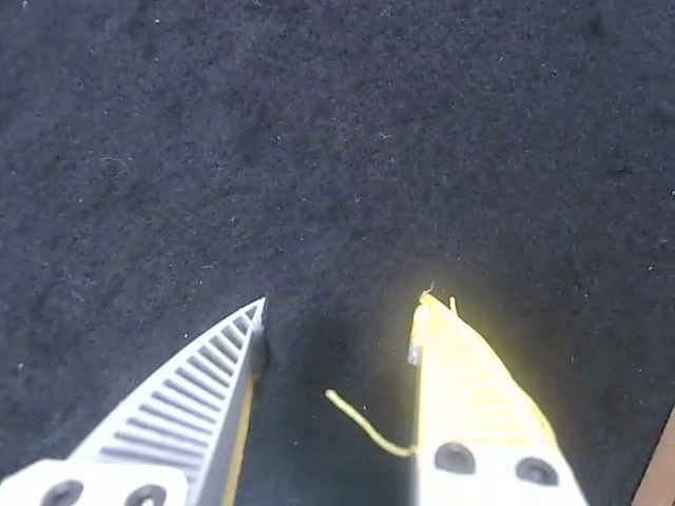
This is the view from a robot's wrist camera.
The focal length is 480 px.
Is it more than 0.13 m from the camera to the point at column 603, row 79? yes
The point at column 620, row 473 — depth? around 0.158 m
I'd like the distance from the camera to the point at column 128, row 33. around 0.171 m
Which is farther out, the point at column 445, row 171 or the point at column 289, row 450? the point at column 445, row 171
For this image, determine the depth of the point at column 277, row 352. around 0.153 m
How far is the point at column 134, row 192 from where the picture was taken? around 0.159 m
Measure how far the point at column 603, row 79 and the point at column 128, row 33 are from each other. around 0.181 m
